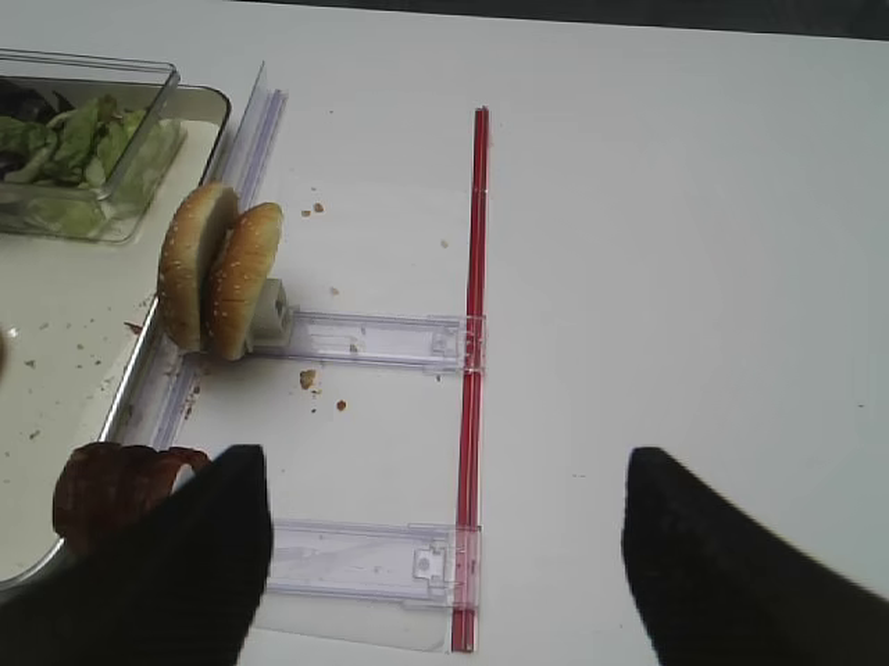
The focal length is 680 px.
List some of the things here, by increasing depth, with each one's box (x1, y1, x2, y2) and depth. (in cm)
- dark red sliced food: [53, 443, 210, 555]; 28.9 cm
- red strip: [451, 107, 489, 652]; 31.6 cm
- metal tray: [0, 86, 231, 601]; 40.7 cm
- green lettuce: [42, 99, 100, 185]; 44.5 cm
- green lettuce: [4, 133, 58, 183]; 44.7 cm
- clear plastic container: [0, 50, 185, 241]; 45.4 cm
- green lettuce: [0, 117, 56, 160]; 45.7 cm
- green lettuce: [85, 110, 146, 186]; 46.5 cm

